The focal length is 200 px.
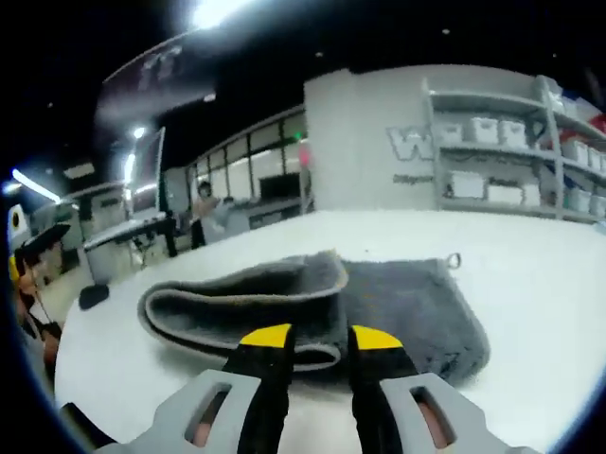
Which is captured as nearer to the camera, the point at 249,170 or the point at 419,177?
the point at 419,177

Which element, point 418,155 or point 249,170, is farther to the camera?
point 249,170

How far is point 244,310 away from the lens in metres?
0.132

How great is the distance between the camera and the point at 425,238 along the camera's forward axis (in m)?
0.431

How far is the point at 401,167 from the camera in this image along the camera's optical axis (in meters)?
2.349

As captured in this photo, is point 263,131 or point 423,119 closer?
point 423,119

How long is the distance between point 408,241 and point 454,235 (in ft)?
0.451

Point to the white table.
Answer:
(530, 284)

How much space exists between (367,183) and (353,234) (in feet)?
7.462

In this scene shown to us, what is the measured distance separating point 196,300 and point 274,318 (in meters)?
0.064

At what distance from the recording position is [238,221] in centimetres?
216.8

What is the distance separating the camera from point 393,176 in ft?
7.975

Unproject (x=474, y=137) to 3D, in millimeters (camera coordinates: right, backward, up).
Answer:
(1494, -1284, 922)

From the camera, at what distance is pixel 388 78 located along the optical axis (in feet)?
6.676

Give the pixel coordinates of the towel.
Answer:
(379, 303)

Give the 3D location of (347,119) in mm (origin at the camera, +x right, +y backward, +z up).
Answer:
(419, -2418, 1590)

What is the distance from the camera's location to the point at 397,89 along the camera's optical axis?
204.1cm

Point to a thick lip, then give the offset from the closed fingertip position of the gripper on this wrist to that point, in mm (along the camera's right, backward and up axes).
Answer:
(237, 303), offset (-69, -4, 6)

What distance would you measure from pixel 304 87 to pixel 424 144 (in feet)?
6.526

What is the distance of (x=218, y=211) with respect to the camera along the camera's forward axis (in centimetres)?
226.0
